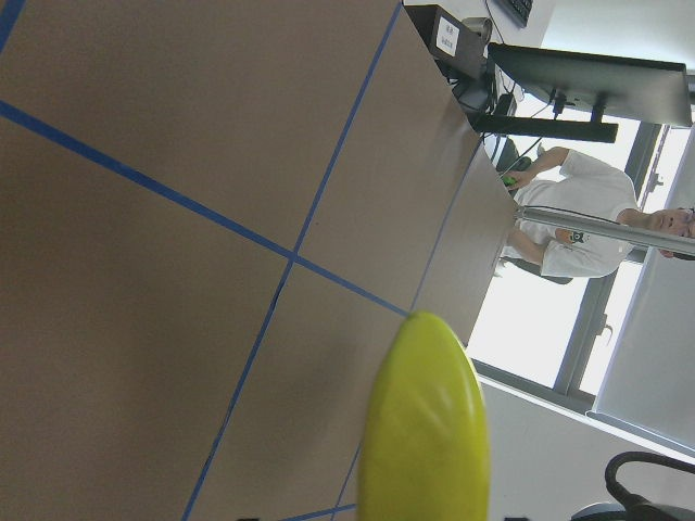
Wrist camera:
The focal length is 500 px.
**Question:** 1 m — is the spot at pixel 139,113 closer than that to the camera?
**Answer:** yes

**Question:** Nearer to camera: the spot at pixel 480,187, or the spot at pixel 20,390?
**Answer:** the spot at pixel 20,390

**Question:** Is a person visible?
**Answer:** yes

